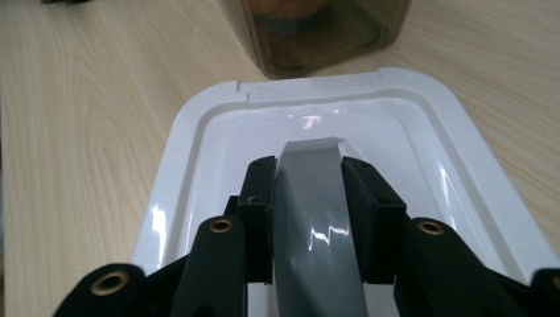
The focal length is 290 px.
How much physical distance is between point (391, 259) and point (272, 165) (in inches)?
1.75

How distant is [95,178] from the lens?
0.619 ft

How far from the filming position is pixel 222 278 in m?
0.053

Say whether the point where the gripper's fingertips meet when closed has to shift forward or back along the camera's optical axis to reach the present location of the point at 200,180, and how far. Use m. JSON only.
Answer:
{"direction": "forward", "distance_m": 0.047}

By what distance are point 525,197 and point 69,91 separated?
1.114ft

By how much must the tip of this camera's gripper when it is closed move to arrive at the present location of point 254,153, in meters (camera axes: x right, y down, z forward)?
(-0.024, -0.009, 0.056)

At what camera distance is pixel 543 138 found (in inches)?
6.87

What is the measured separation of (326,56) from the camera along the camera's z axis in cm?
22.1

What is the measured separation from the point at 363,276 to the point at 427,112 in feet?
0.435

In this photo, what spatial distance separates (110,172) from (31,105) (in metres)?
0.124

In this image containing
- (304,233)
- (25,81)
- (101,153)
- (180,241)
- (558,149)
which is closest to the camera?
(304,233)

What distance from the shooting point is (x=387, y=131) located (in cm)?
17.4

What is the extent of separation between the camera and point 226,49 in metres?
0.264

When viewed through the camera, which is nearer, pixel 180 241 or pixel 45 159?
pixel 180 241

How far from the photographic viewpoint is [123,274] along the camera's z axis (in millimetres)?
57

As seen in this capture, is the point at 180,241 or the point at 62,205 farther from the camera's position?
the point at 62,205

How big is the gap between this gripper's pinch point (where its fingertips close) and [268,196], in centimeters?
3.8

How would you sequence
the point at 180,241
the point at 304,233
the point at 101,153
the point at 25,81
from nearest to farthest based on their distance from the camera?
the point at 304,233 → the point at 180,241 → the point at 101,153 → the point at 25,81

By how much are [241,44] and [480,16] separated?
0.716 feet

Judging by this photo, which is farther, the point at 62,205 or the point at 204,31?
the point at 204,31

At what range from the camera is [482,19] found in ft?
0.834

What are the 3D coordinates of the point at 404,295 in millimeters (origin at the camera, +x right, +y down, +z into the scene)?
(28, 31, 65)

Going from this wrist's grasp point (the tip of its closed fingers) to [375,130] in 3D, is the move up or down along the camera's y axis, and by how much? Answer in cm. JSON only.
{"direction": "up", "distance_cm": 2.4}

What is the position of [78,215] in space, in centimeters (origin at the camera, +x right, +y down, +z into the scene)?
(-12.2, 3.5, 17.3)

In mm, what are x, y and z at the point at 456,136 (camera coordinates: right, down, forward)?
(99, -12, 159)

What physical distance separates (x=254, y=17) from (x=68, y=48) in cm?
22.9

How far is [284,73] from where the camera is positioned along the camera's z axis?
222 mm
